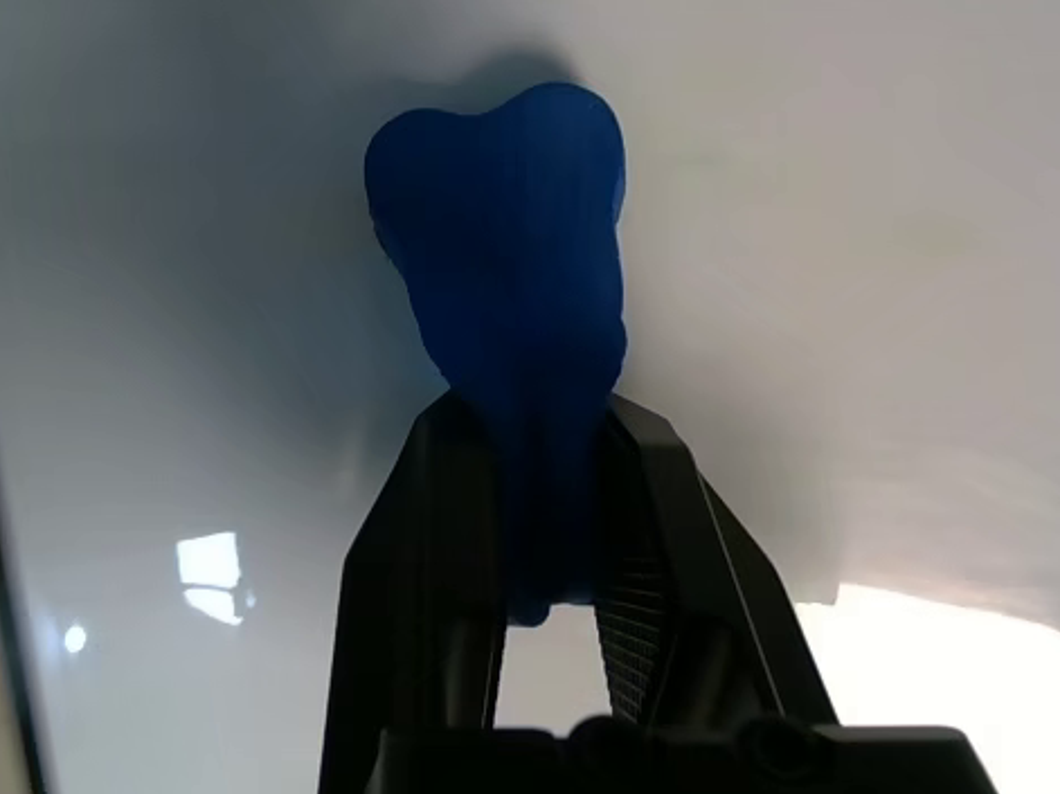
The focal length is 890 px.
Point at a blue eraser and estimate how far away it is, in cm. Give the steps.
Pixel: (500, 253)
Opposite edges: (483, 112), (580, 590)
Span in pixels = √((580 − 483)² + (590 − 112)²) = 488 px
Real span ≈ 7.1 cm
Depth = focal length × real span / span in pixels = 890 × 7.1 / 488 = 12.9 cm
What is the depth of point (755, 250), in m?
0.152
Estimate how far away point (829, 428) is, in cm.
16.2
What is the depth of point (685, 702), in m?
0.093
